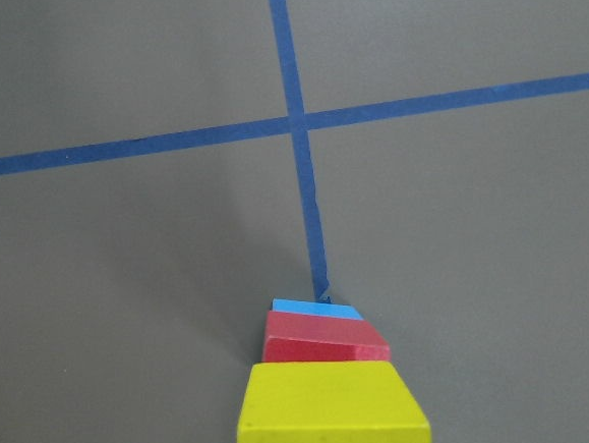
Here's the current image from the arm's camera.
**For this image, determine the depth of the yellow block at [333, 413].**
13.8 cm or so.

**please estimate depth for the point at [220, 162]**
Depth: 28.1 cm.

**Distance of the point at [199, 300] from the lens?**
Somewhere near 28.3 cm.

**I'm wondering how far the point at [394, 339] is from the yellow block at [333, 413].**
approx 16.2 cm

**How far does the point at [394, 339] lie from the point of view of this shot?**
I'd say 29.1 cm.

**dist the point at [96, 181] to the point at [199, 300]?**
Roughly 9.3 cm.

